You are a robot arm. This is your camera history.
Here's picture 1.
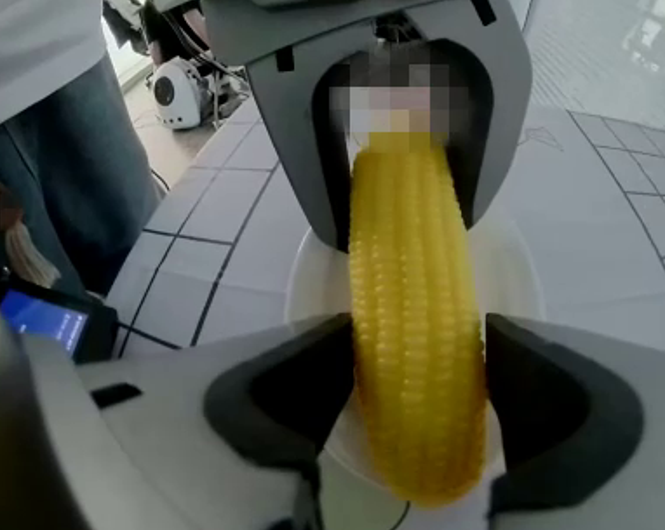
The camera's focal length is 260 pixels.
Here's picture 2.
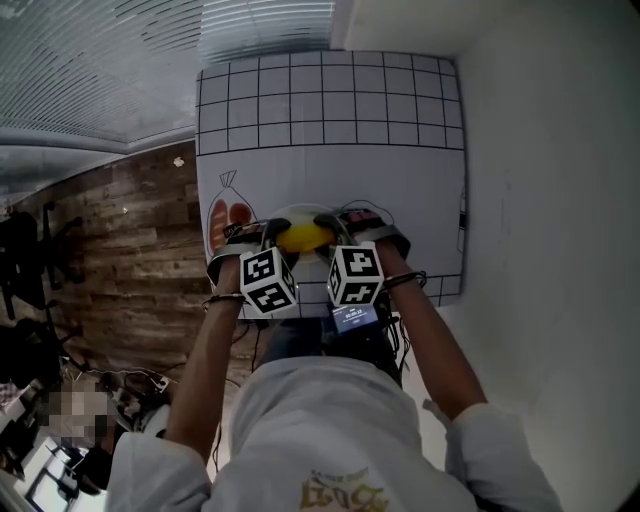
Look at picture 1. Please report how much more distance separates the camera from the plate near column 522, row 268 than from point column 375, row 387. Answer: 1.3 inches
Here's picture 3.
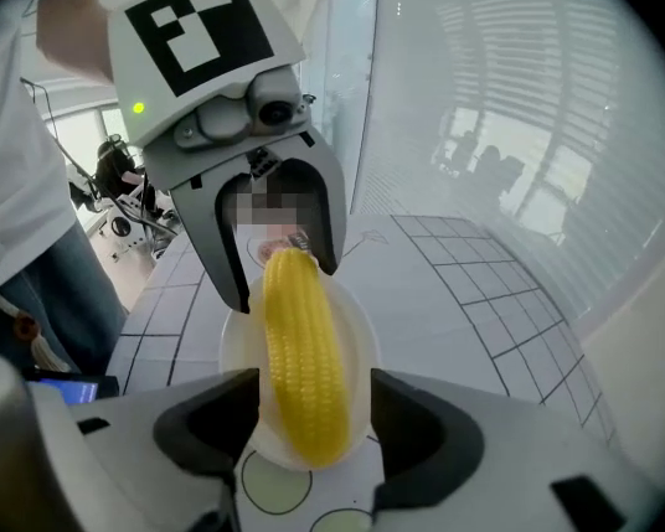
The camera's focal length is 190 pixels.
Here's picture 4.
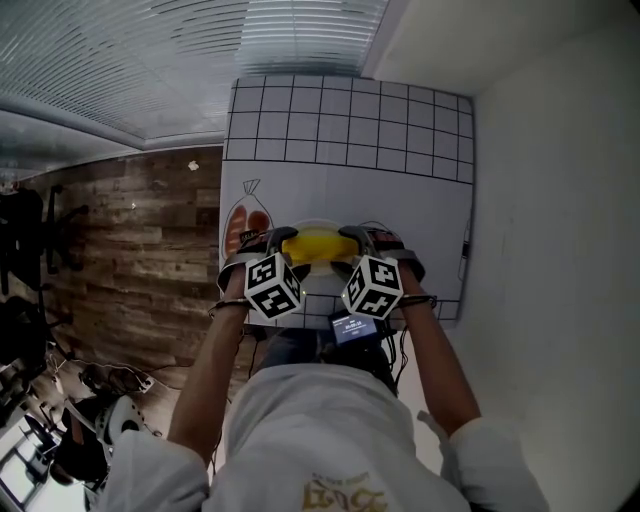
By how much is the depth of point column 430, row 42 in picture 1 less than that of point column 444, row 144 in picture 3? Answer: 14.1 inches
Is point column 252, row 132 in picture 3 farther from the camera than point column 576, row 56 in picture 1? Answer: no
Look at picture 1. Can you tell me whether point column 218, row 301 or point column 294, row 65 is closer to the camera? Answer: point column 294, row 65
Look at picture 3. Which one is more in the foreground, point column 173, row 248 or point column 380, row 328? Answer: point column 380, row 328
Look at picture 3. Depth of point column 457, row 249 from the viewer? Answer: 11.0 inches
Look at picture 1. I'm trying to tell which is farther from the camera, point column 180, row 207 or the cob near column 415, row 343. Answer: point column 180, row 207
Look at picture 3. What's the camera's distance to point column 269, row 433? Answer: 3.5 inches
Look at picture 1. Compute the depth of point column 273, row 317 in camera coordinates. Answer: 5.7 inches
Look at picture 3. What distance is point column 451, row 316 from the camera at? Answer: 7.3 inches
